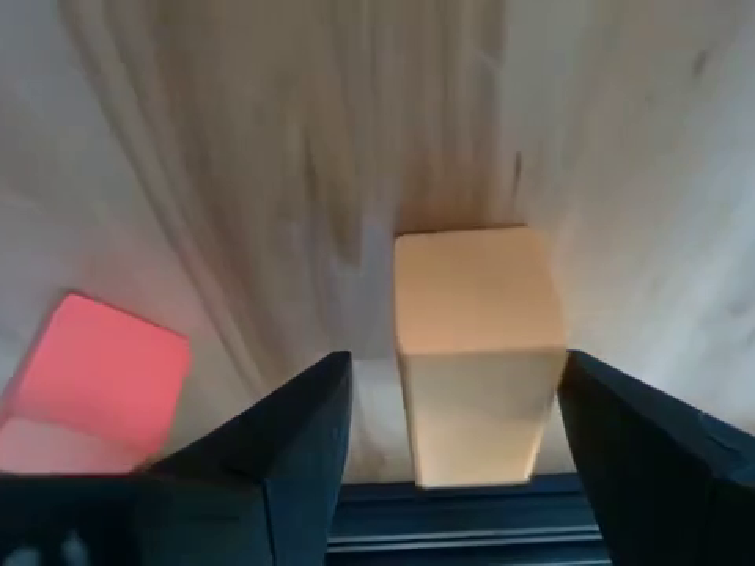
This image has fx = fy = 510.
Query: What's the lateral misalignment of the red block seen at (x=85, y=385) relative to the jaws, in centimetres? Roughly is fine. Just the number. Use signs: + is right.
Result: -8
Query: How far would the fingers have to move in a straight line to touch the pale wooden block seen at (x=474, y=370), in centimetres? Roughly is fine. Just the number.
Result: 2
